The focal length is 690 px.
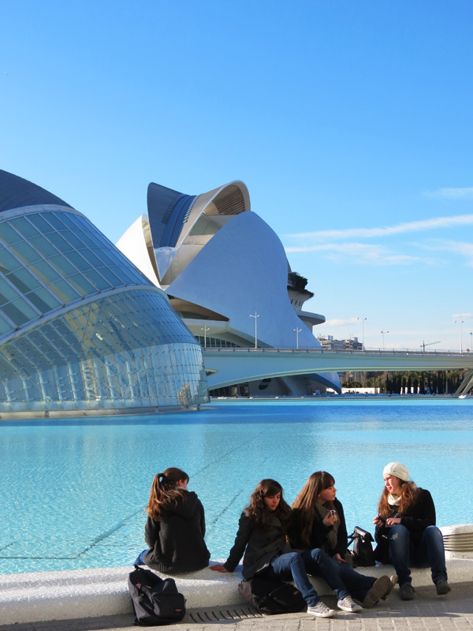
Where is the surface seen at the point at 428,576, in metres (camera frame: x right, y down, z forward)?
(1.41, 1.91, 5.09)

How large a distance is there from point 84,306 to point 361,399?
31958 mm

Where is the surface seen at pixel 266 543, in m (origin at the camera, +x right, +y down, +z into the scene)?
(0.21, 1.58, 4.82)

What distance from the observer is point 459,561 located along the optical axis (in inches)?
203

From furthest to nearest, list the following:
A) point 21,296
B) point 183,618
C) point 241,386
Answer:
point 241,386 > point 21,296 > point 183,618

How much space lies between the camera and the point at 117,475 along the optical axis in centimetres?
1025

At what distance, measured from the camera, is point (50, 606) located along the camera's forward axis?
4.36 meters

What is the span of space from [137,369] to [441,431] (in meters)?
11.7

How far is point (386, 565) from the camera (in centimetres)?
520

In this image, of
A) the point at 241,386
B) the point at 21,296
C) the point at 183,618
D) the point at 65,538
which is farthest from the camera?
the point at 241,386

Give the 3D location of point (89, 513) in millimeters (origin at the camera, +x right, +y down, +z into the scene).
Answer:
(-1622, 2179, 7664)

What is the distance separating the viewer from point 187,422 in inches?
845

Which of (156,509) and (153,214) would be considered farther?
(153,214)

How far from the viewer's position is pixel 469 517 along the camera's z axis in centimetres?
750

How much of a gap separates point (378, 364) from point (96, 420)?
3591 cm

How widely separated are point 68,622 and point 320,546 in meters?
1.78

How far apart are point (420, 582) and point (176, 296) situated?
5351 centimetres

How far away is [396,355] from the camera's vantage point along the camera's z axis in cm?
5462

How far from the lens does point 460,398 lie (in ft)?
180

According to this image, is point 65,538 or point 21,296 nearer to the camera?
point 65,538

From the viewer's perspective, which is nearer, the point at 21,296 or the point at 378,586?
the point at 378,586

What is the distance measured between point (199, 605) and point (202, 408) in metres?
28.1

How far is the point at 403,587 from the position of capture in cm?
477
